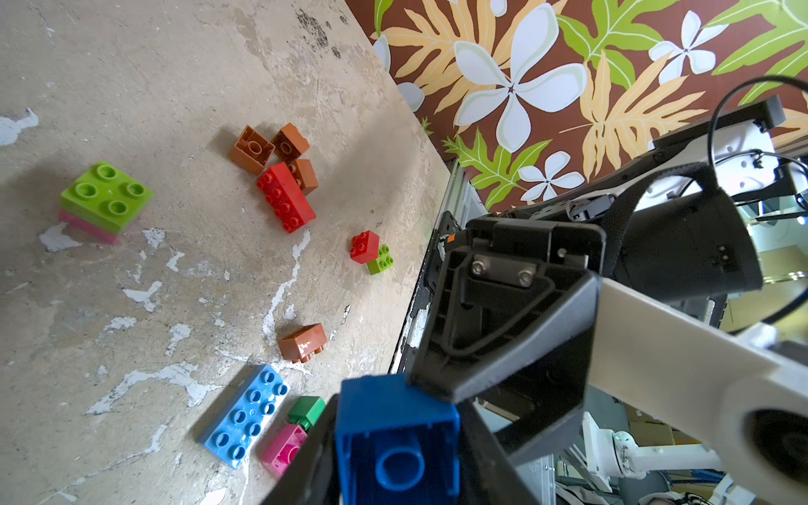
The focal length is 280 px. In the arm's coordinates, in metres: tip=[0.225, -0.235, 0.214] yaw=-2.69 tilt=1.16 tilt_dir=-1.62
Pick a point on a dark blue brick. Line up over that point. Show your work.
Dark blue brick: at (398, 437)
Spot straight below the gripper: (207, 404)
Offset right in the image ≈ -0.014 m (measured in the arm's xy plane; from this camera angle, the point appears right of the landing spot)
Offset up in the image ≈ -0.006 m
Image right, in the arm's axes = (cos(yaw), sin(yaw)) = (cos(-2.69), sin(-2.69)) = (-0.900, -0.436)
Image up, in the arm's axes = (-sin(yaw), cos(yaw)) = (0.436, -0.900)
Move = offset right × image right + offset up × image up = -0.014 × (-0.900, -0.436) + (-0.006) × (0.436, -0.900) = (0.010, 0.012) m
Target = tip + move = (0.225, -0.235) + (0.010, 0.012) = (0.235, -0.223) m
Length of the move = √(0.010² + 0.012²) = 0.016 m
Already lined up (within 0.02 m)? 0.016 < 0.02, so yes
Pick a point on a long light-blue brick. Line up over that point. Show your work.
Long light-blue brick: at (245, 416)
Spot straight below the gripper: (207, 404)
Offset right in the image ≈ 0.022 m
Offset up in the image ≈ -0.007 m
Image right, in the arm's axes = (cos(yaw), sin(yaw)) = (cos(-2.69), sin(-2.69)) = (-0.900, -0.436)
Image up, in the arm's axes = (-sin(yaw), cos(yaw)) = (0.436, -0.900)
Move = offset right × image right + offset up × image up = 0.022 × (-0.900, -0.436) + (-0.007) × (0.436, -0.900) = (-0.023, -0.003) m
Target = tip + move = (0.225, -0.235) + (-0.023, -0.003) = (0.202, -0.238) m
Length of the move = √((-0.023)² + (-0.003)²) = 0.023 m
Already lined up (within 0.02 m)? 0.023 ≥ 0.02, so no
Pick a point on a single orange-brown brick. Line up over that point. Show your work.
Single orange-brown brick: at (304, 344)
Spot straight below the gripper: (207, 404)
Offset right in the image ≈ 0.059 m
Offset up in the image ≈ 0.046 m
Image right, in the arm's axes = (cos(yaw), sin(yaw)) = (cos(-2.69), sin(-2.69)) = (-0.900, -0.436)
Image up, in the arm's axes = (-sin(yaw), cos(yaw)) = (0.436, -0.900)
Move = offset right × image right + offset up × image up = 0.059 × (-0.900, -0.436) + 0.046 × (0.436, -0.900) = (-0.033, -0.067) m
Target = tip + move = (0.225, -0.235) + (-0.033, -0.067) = (0.192, -0.302) m
Length of the move = √((-0.033)² + (-0.067)²) = 0.075 m
Already lined up (within 0.02 m)? 0.075 ≥ 0.02, so no
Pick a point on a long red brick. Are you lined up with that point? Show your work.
Long red brick: at (286, 204)
Spot straight below the gripper: (207, 404)
Offset right in the image ≈ 0.019 m
Offset up in the image ≈ 0.172 m
Image right, in the arm's axes = (cos(yaw), sin(yaw)) = (cos(-2.69), sin(-2.69)) = (-0.900, -0.436)
Image up, in the arm's axes = (-sin(yaw), cos(yaw)) = (0.436, -0.900)
Move = offset right × image right + offset up × image up = 0.019 × (-0.900, -0.436) + 0.172 × (0.436, -0.900) = (0.058, -0.163) m
Target = tip + move = (0.225, -0.235) + (0.058, -0.163) = (0.283, -0.398) m
Length of the move = √(0.058² + (-0.163)²) = 0.173 m
Lined up (within 0.02 m)? 0.173 ≥ 0.02, so no
